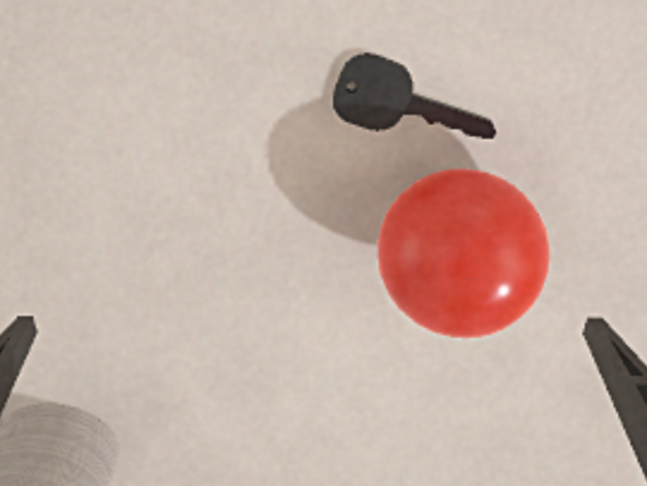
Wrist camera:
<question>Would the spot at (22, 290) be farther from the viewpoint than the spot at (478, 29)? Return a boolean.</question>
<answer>True</answer>
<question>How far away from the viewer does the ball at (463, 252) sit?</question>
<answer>The camera is 8.0in from the ball at (463, 252).</answer>
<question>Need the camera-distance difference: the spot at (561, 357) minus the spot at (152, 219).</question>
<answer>Approximately 1.6in.</answer>
